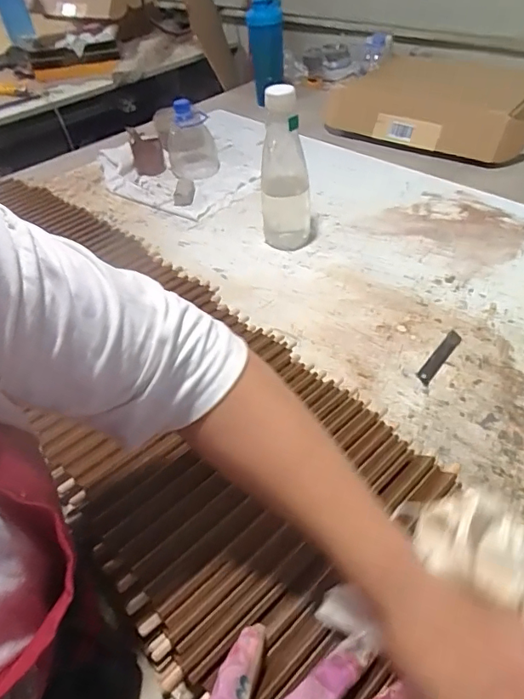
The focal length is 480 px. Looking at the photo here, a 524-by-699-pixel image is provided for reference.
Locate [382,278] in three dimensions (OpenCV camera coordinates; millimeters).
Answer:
(178, -105, 705)

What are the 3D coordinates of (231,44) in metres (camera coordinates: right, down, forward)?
(-0.128, -1.297, 2.032)

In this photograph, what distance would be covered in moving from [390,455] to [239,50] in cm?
211.7

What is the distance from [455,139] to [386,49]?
485 millimetres

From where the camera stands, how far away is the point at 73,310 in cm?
25.3

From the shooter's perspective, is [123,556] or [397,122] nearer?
[123,556]

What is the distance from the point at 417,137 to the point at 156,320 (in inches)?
35.05

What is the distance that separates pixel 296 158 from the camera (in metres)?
0.715

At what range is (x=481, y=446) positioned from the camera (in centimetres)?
48.8

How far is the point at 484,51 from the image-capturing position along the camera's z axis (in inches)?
48.57

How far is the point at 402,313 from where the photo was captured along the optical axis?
0.648 m

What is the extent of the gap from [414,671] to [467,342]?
0.401 m

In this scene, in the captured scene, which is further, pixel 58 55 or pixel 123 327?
pixel 58 55

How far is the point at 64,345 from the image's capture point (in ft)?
0.828

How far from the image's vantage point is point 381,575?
0.298 meters

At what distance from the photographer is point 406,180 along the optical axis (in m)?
0.919

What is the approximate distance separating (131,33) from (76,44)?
65.2 centimetres

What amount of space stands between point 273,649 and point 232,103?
4.404ft

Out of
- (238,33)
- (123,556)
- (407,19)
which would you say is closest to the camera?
(123,556)

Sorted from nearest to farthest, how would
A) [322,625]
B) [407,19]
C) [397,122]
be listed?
[322,625] < [397,122] < [407,19]

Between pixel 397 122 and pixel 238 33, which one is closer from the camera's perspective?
pixel 397 122

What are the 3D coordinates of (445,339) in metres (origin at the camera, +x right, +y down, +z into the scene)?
(0.231, -0.012, 0.601)

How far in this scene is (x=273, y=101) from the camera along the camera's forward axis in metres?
0.644
